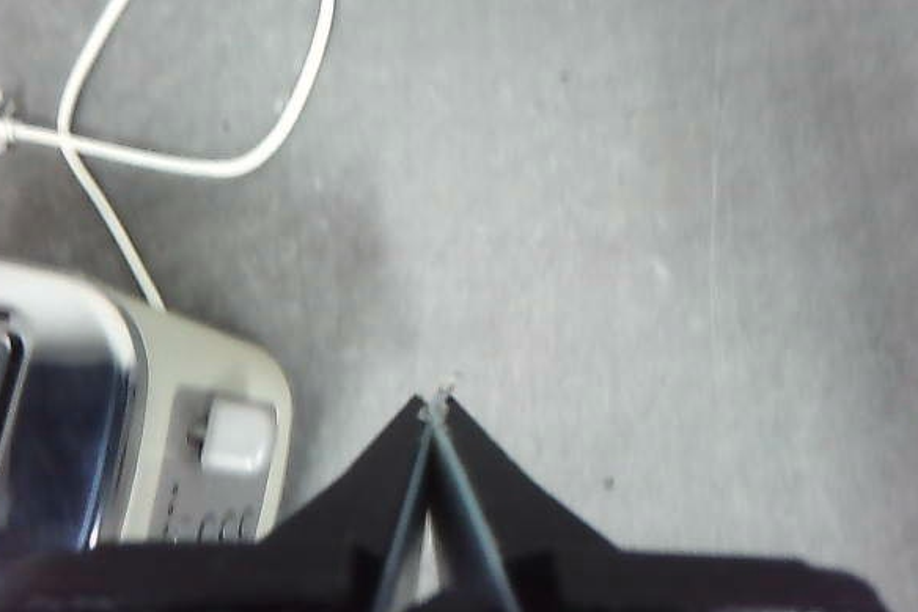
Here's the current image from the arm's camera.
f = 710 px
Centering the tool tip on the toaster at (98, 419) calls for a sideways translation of 12.2 cm left.
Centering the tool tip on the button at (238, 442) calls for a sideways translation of 8.4 cm left.
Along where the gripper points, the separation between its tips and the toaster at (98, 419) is 10.0 cm.
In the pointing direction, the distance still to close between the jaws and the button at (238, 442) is 13.1 cm.
